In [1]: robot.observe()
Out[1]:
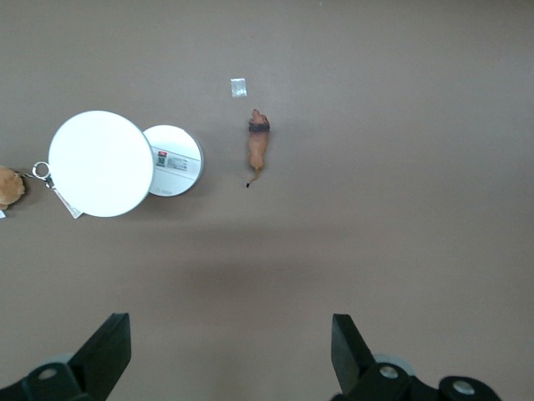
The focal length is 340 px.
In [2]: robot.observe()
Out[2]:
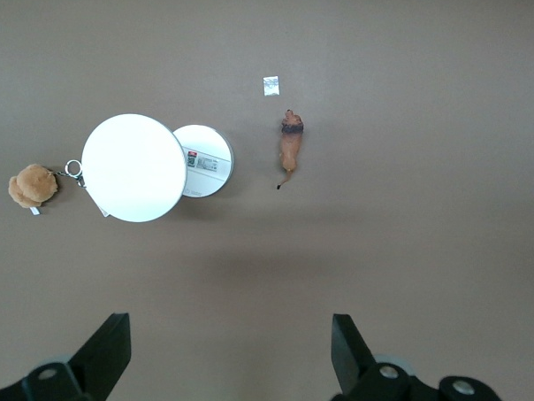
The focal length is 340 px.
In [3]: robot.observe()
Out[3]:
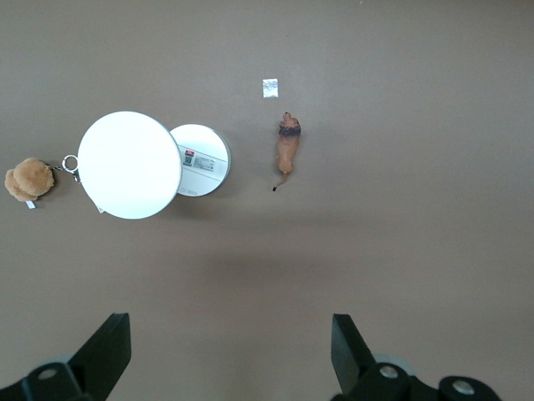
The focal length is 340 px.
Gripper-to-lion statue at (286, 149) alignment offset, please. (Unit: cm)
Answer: Right by 6.1 cm, up by 9.6 cm.
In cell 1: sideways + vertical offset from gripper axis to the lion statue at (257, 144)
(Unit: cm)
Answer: Right by 1.6 cm, up by 10.4 cm.
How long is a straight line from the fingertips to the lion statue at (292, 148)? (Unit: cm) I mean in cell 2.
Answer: 39.5 cm.
